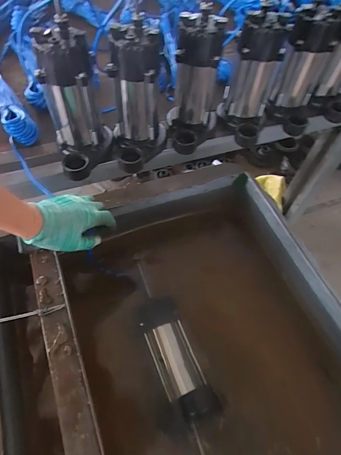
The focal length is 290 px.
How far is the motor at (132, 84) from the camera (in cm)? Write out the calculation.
Endpoints: (134, 16), (141, 170)
True size ≈ 30.4 cm
Size in pixels = sqrt((141 - 134)^2 + (170 - 16)^2) = 154 px
Depth = focal length * true size / size in pixels = 290 * 30.4 / 154 = 57.2 cm
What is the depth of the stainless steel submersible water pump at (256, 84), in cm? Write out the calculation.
Endpoints: (274, 11), (238, 145)
True size ≈ 29.7 cm
Size in pixels = sqrt((274 - 238)^2 + (145 - 11)^2) = 139 px
Depth = focal length * true size / size in pixels = 290 * 29.7 / 139 = 62.0 cm
